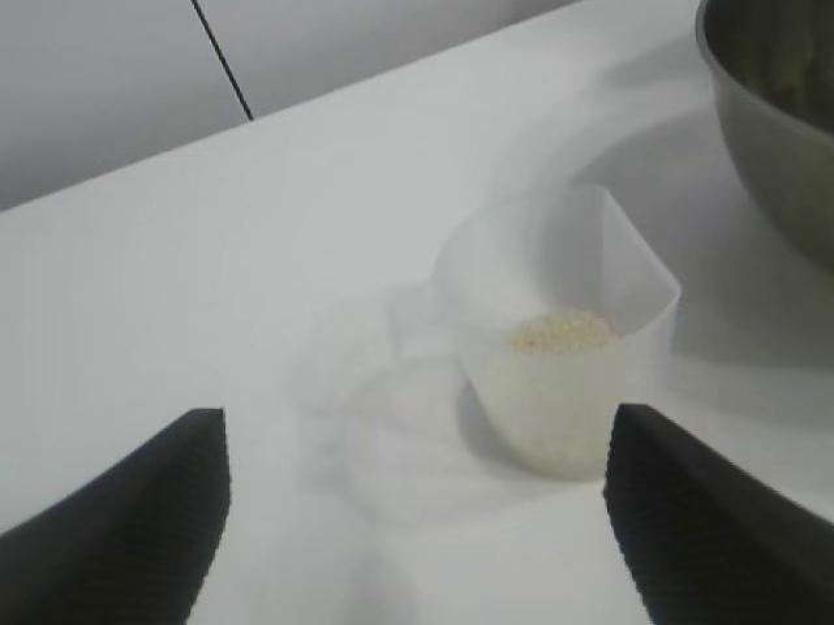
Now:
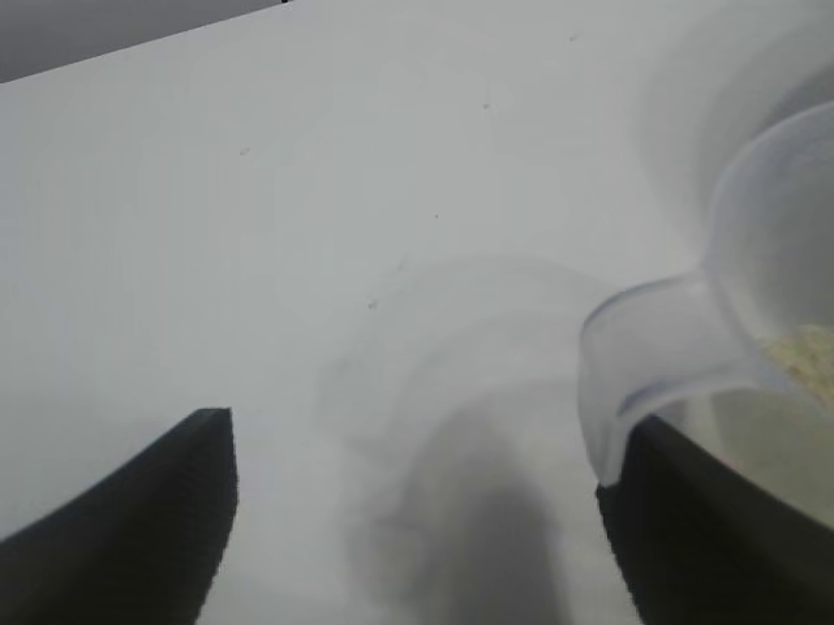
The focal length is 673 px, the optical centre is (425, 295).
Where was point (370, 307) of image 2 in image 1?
[319, 333]
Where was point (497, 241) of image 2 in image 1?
[402, 281]
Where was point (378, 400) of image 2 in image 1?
[325, 390]
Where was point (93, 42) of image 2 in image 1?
[104, 161]
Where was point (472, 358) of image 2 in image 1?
[385, 357]
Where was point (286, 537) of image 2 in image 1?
[270, 477]
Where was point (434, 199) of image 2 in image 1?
[361, 257]
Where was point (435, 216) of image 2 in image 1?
[362, 268]
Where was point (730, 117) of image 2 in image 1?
[555, 183]
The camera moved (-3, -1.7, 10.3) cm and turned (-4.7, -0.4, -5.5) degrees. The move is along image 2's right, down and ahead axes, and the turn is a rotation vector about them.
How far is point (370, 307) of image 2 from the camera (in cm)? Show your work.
In image 1: (319, 333)
Lens distortion: small
Corrected for the turn = (319, 333) rotated by (4.7, 0.4, 5.5) degrees = (323, 268)
Parallax in x = 323 - 370 = -47 px
Pixels from centre = 323 - 425 = -102 px
Depth = (focal length * move right - pixels from centre * move ahead) / parallax = (673 * (-3) - (-102) * 10.3) / (-47) = (-2019 - (-1050.6)) / (-47) = -968.4 / (-47) = 20.6 cm
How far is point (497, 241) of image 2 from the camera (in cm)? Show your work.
In image 1: (402, 281)
Lens distortion: small
Corrected for the turn = (402, 281) rotated by (4.7, 0.4, 5.5) degrees = (411, 224)
Parallax in x = 411 - 497 = -86 px
Pixels from centre = 411 - 425 = -14 px
Depth = (focal length * move right - pixels from centre * move ahead) / parallax = (673 * (-3) - (-14) * 10.3) / (-86) = (-2019 - (-144.2)) / (-86) = -1874.8 / (-86) = 21.8 cm
